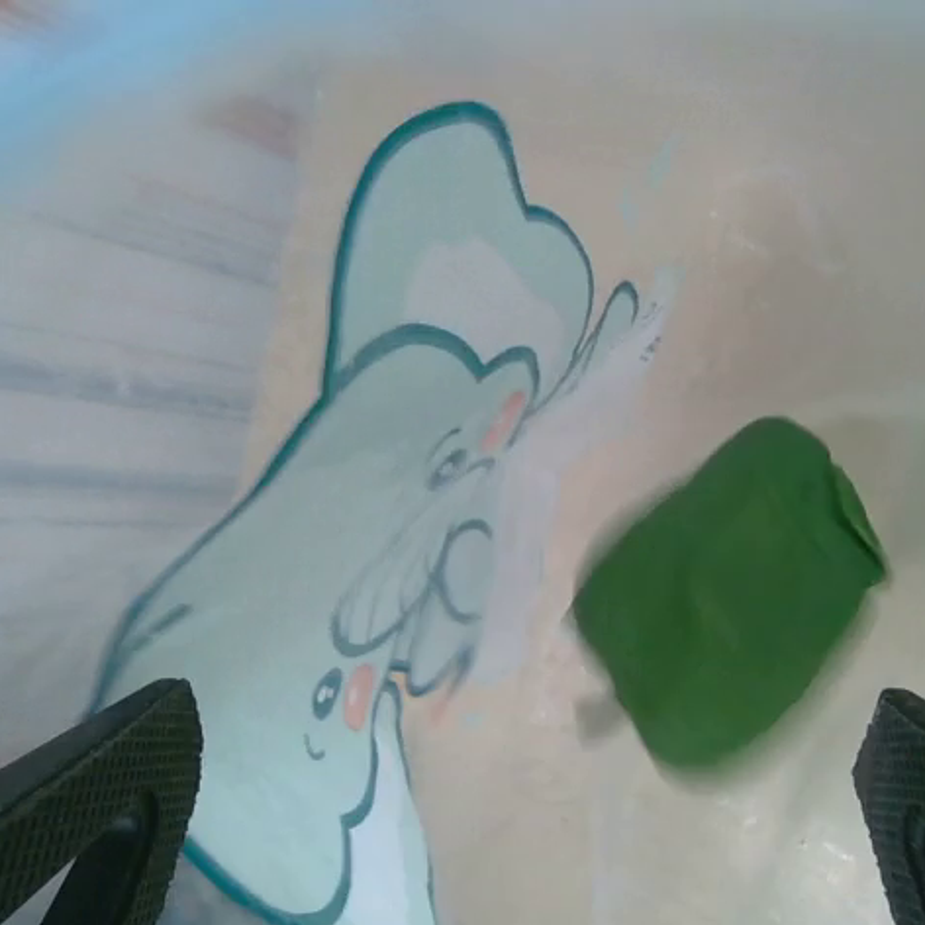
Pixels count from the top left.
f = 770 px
Could you tell me the width of the green toy at (722, 598)? Give it in m. Format: JSON -> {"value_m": 0.097}
